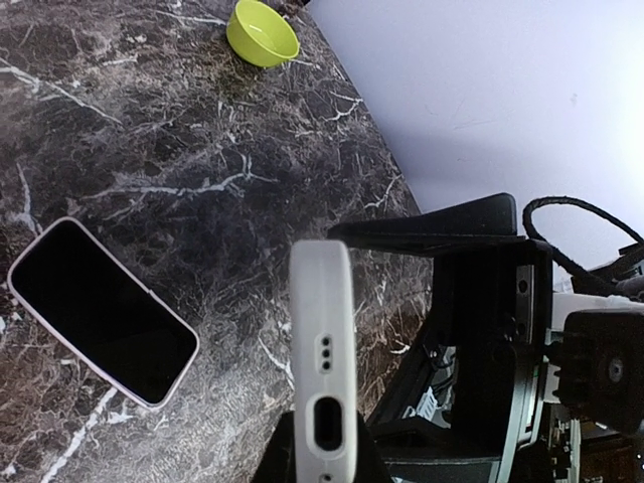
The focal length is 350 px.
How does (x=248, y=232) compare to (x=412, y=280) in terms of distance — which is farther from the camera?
(x=412, y=280)

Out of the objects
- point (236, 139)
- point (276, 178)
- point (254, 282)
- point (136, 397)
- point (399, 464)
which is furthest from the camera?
point (276, 178)

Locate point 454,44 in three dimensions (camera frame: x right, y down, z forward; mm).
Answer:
(285, -402, 582)

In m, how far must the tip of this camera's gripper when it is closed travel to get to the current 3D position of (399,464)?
0.06

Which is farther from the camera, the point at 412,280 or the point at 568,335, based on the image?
the point at 412,280

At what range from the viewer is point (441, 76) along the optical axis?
0.62 metres

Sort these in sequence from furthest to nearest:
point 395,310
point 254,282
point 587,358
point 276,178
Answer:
1. point 395,310
2. point 276,178
3. point 254,282
4. point 587,358

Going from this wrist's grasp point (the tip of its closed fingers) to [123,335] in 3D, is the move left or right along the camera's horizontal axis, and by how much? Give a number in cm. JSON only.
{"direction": "left", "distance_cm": 14.3}

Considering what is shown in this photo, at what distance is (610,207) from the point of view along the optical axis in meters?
0.52

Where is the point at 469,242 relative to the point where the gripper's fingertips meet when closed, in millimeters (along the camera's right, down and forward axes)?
(61, -54, 39)

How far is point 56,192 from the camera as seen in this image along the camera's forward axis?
21.7 centimetres

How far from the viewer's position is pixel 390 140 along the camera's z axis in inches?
29.15

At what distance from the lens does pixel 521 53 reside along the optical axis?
1.694 ft

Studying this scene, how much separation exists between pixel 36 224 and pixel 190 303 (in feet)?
0.48

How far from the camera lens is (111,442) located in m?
0.19

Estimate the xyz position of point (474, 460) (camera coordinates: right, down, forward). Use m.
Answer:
(0.068, 0.092, 0.115)

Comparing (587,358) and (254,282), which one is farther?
(254,282)

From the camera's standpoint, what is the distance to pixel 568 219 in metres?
0.58

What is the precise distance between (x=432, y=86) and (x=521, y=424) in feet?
2.24

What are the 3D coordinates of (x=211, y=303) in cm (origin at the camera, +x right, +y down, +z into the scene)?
(-9.1, 5.4, 29.6)

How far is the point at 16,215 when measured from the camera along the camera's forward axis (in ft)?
0.62

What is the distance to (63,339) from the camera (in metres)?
0.19

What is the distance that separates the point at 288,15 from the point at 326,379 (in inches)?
27.08

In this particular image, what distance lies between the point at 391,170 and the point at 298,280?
0.62 meters

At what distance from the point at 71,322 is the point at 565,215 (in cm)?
79.4

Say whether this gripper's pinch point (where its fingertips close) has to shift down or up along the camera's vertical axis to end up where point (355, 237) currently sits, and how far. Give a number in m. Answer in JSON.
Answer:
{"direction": "up", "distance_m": 0.056}

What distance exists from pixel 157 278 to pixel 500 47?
698mm
